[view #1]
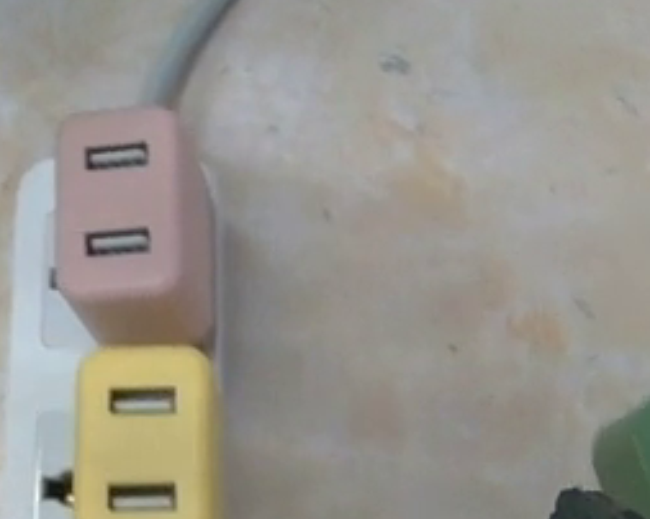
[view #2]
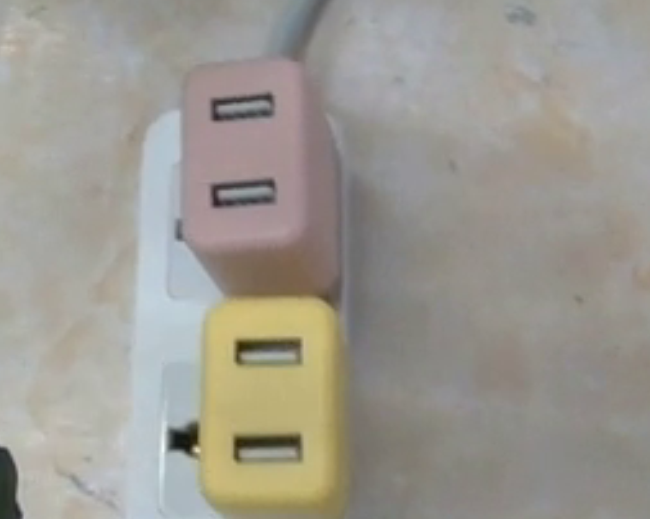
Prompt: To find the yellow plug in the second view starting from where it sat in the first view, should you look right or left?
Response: right

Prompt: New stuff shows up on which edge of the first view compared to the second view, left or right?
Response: right

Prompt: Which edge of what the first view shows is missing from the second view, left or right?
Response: right

